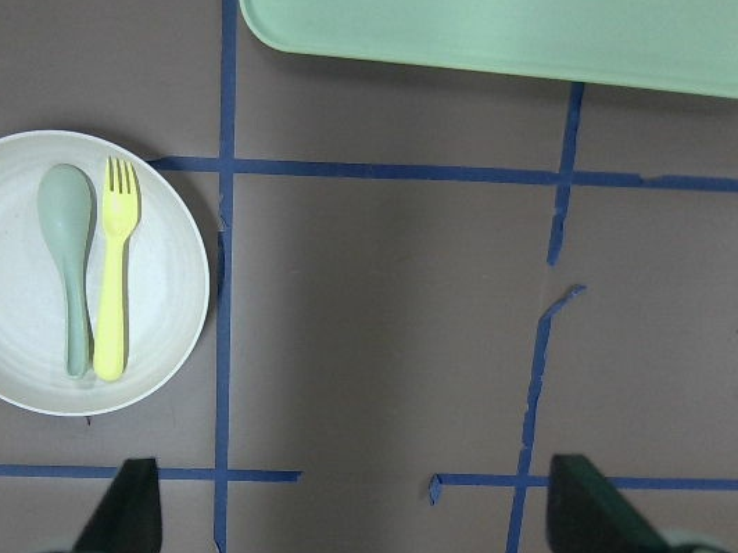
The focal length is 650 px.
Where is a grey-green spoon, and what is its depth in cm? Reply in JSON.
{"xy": [70, 262], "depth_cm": 44.6}
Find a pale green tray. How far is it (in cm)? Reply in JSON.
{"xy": [488, 27], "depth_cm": 42.5}
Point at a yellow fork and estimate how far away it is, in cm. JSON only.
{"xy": [111, 291], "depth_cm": 45.5}
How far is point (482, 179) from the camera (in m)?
0.453
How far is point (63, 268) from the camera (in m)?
0.447
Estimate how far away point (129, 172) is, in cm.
43.2
